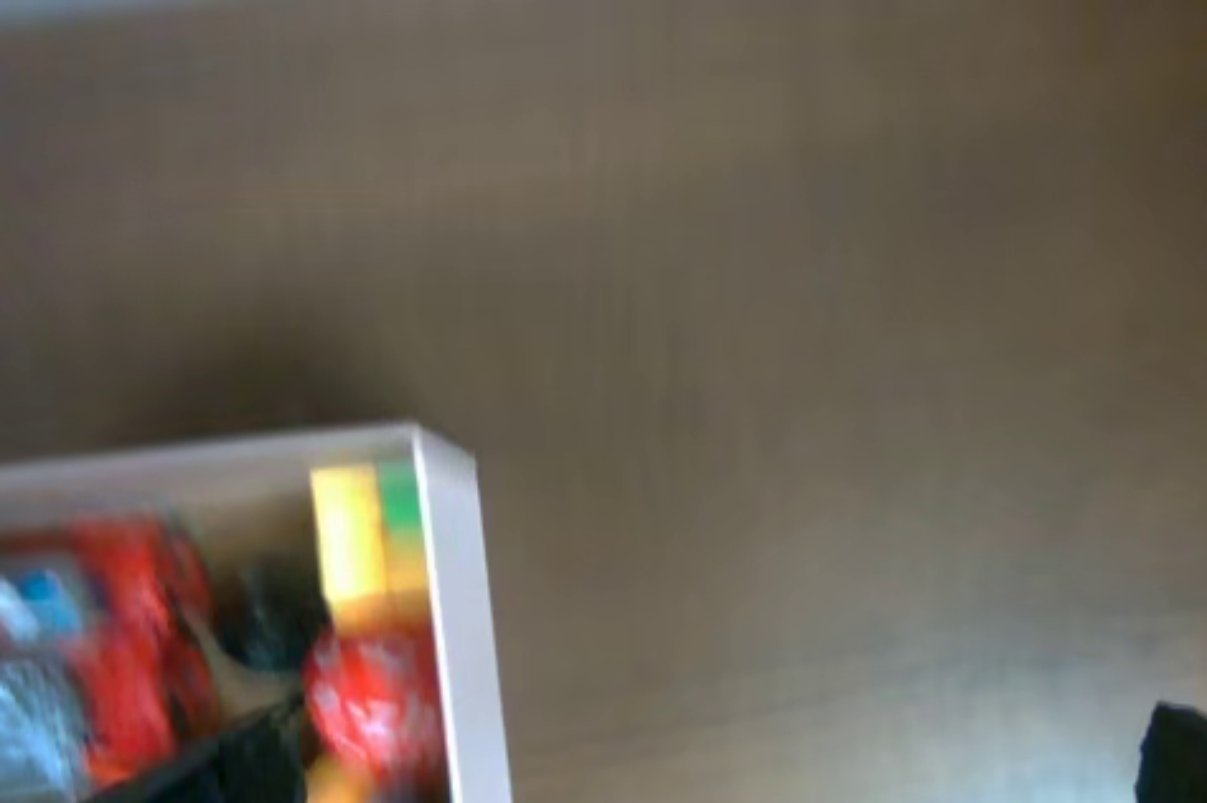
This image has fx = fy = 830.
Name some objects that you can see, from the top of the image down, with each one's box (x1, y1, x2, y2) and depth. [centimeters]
- yellow and green block: [310, 460, 432, 633]; 31.6 cm
- red snack package: [48, 516, 219, 785]; 31.8 cm
- black round object: [213, 559, 330, 671]; 33.7 cm
- red round object: [305, 628, 445, 778]; 30.4 cm

